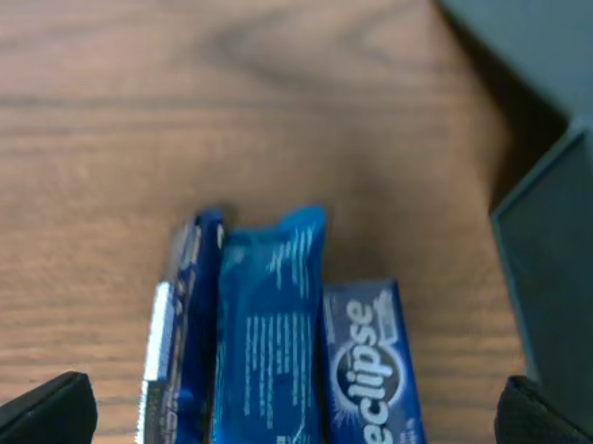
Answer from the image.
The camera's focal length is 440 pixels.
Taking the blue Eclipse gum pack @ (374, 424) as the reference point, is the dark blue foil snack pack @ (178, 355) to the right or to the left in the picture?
left
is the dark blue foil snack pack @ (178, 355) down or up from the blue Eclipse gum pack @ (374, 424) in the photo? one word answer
up
